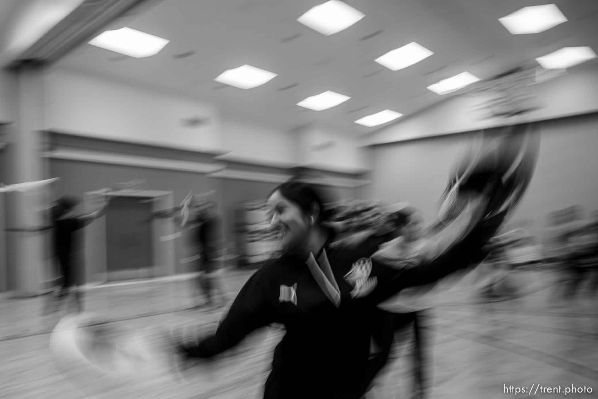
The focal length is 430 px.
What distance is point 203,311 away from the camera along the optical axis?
588 centimetres

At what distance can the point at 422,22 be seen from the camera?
492cm

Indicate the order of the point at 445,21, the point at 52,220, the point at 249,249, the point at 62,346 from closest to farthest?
the point at 62,346 → the point at 445,21 → the point at 52,220 → the point at 249,249

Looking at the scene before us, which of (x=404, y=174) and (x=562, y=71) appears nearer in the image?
(x=562, y=71)

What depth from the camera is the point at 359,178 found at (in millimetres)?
4617

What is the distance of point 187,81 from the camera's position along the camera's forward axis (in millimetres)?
9156

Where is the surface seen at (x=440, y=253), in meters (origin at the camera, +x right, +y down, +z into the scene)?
(0.18, 0.07, 0.55)

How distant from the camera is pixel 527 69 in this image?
660 millimetres

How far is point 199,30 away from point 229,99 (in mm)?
2400

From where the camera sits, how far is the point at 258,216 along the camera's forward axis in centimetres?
1174

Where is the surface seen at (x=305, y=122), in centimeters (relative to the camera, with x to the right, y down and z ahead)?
(15, -176, 980)

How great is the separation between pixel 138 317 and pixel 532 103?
18.8 feet

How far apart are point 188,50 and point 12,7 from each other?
9.06ft

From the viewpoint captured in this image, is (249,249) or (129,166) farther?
(249,249)

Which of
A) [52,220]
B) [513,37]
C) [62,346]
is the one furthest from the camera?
[52,220]

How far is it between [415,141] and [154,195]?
700cm

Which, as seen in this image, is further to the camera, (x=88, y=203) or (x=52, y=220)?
(x=88, y=203)

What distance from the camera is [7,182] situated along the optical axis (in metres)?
7.96

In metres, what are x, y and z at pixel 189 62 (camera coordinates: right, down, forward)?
(-2.17, -2.71, 8.41)

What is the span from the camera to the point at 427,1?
4.89 meters

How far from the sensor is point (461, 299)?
270 inches

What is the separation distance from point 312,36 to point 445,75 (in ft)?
13.5

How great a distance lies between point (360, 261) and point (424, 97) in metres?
4.48
